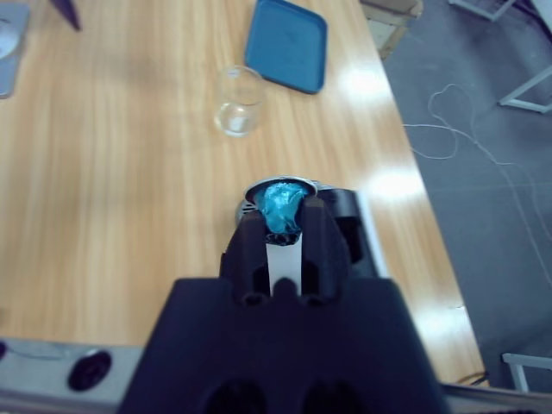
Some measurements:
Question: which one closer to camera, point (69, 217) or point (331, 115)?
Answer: point (69, 217)

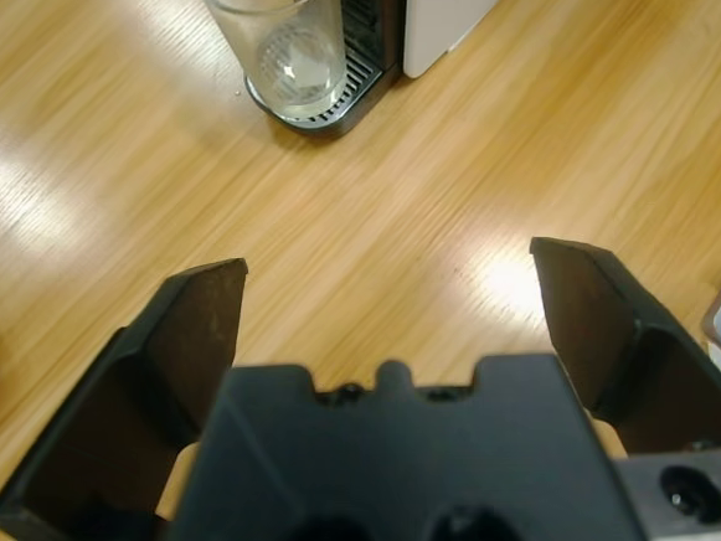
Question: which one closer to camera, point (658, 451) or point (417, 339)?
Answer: point (658, 451)

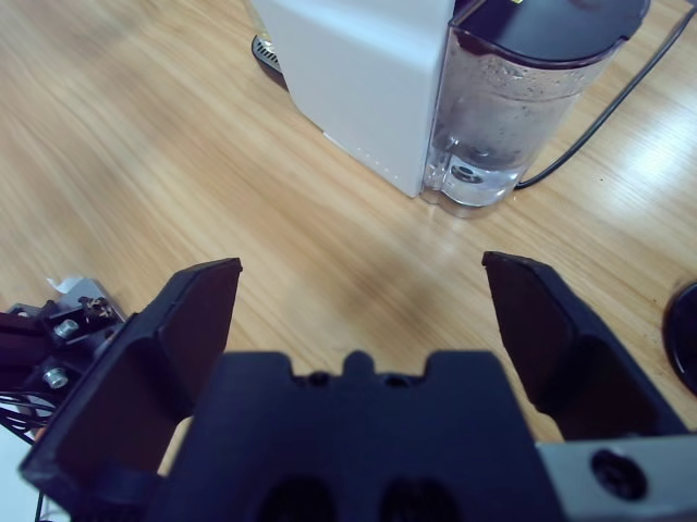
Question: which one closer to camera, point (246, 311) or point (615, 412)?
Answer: point (615, 412)

